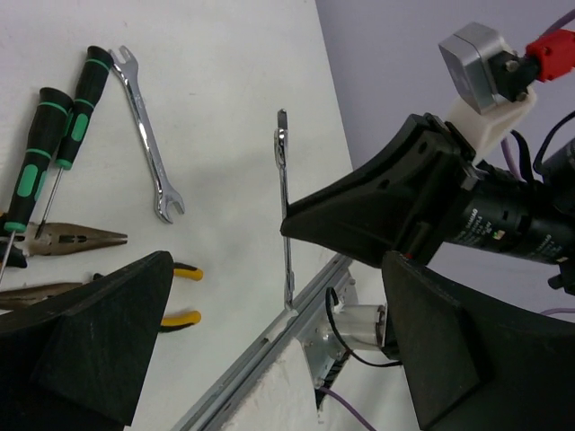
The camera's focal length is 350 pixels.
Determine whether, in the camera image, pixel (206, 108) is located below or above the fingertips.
Above

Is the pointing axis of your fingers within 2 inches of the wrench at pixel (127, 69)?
No

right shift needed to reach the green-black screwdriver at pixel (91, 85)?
No

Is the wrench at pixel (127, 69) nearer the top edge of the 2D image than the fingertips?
Yes

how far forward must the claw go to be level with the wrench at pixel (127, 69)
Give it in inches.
7.8 inches

